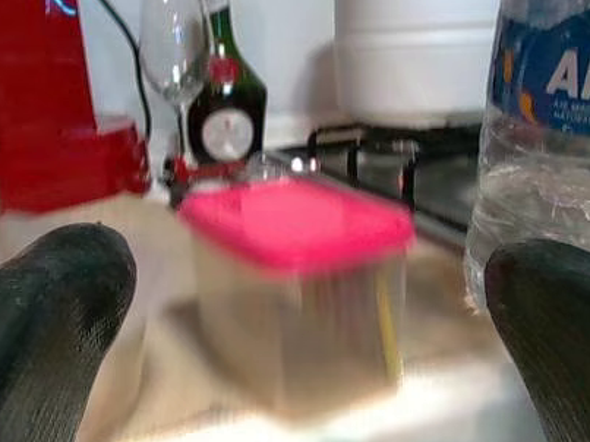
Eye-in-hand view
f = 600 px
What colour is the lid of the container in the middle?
Bright pink
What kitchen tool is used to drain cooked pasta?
A colander
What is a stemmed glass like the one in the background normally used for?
Drinking wine
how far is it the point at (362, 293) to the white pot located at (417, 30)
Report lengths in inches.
16.6 inches.
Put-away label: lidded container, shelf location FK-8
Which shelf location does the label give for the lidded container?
The label gives shelf location FK-8.
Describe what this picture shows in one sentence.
A robot gripper's two dark fingers face a lidded container on a kitchen counter, with bottles, a stemmed glass and a stove around it.
